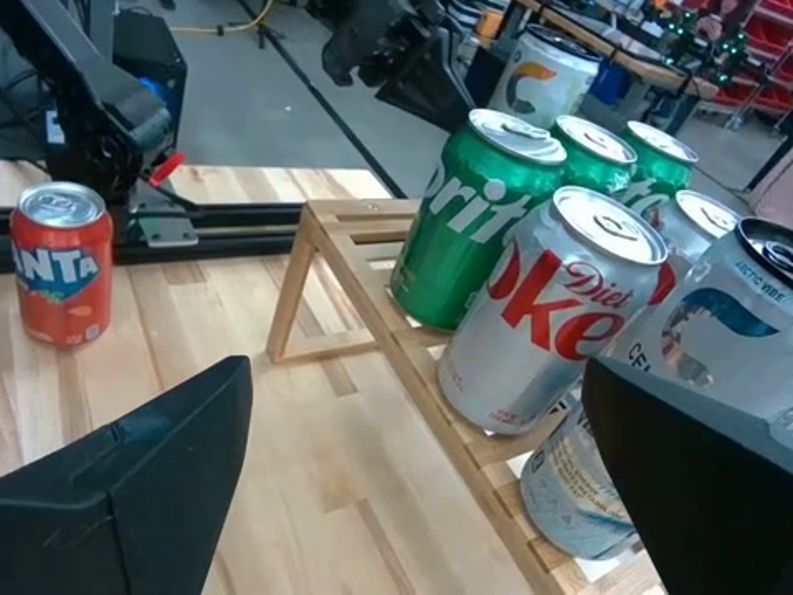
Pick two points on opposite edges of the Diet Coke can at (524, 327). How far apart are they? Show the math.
Physical span ≈ 12.8 cm
Endpoints: (451, 405), (632, 212)
Span in pixels = sqrt((632 - 451)^2 + (405 - 212)^2) = 265 px
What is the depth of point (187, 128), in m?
2.353
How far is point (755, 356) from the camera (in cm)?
16.4
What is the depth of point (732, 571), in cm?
7.0
